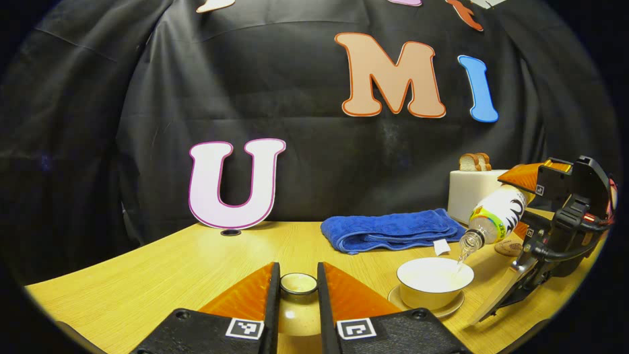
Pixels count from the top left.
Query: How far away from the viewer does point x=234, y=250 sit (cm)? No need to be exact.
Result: 38
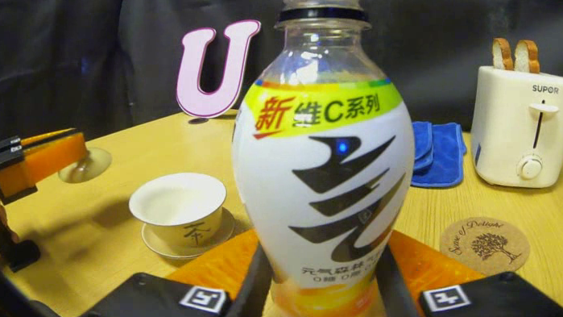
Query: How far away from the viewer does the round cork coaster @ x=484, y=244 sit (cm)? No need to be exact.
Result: 17
